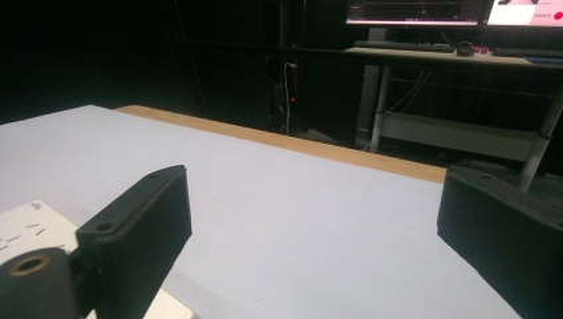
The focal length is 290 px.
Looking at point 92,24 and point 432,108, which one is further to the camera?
point 432,108

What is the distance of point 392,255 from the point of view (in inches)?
9.97

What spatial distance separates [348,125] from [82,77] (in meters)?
1.754

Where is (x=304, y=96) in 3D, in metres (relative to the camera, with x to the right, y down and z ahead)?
(0.199, -0.531, 2.444)

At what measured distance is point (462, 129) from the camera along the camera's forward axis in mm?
1715

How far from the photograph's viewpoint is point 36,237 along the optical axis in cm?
22.5

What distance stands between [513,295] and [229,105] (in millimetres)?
1816

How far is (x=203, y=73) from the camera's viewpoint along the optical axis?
168.2cm

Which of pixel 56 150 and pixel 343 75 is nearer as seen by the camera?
pixel 56 150

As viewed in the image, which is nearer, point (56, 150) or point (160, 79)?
point (56, 150)

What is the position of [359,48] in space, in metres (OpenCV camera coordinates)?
(0.387, -0.550, 1.430)

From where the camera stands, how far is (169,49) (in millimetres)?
1423

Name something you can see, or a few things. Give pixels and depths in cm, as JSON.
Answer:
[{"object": "power strip", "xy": [25, 230], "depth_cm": 23.1}]

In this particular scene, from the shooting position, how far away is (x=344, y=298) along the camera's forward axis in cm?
21.2

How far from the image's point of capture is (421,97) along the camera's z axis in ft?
6.920

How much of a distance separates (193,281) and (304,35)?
2319 millimetres

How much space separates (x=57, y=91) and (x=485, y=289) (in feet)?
3.991

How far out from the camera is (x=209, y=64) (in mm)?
1671
